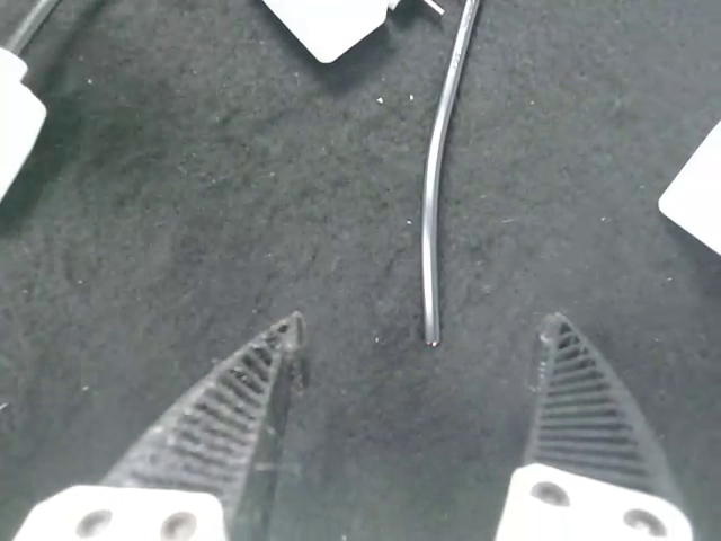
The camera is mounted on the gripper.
Work out how far the spot at pixel (x=80, y=295) is from the camera's viewpoint. Use cm.
about 15.7 cm
How much distance separates the camera from the spot at pixel (x=264, y=303) in cm?
about 15.8 cm
Camera distance of the spot at pixel (x=36, y=52) in cm?
about 17.0 cm
How far apart are the spot at pixel (x=264, y=303) and the spot at pixel (x=41, y=64) in real space, point to point in cm?
about 10.9 cm
So how far is the spot at pixel (x=347, y=131) from the spot at pixel (x=379, y=393) in cm?
about 8.4 cm
is the spot at pixel (x=327, y=85) further away than 30 cm from cam
no
